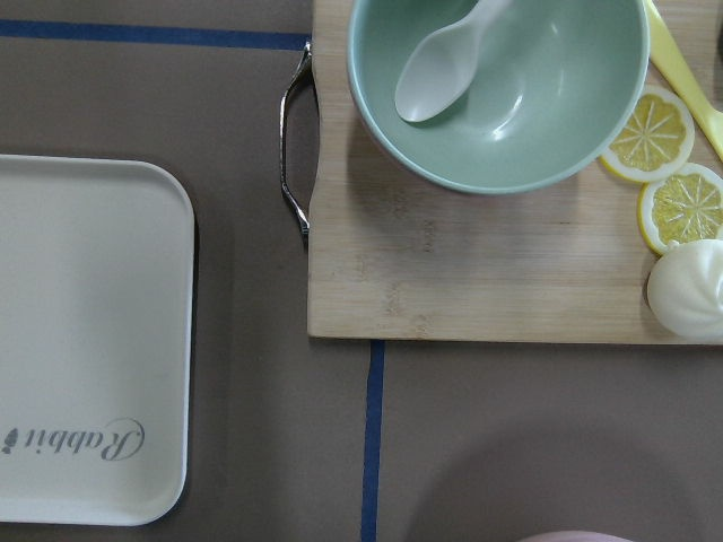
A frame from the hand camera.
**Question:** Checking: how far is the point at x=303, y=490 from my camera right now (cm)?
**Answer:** Its depth is about 32.7 cm.

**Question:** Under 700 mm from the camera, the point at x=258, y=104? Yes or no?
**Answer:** yes

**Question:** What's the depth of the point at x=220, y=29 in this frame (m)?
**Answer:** It's about 0.310 m away.

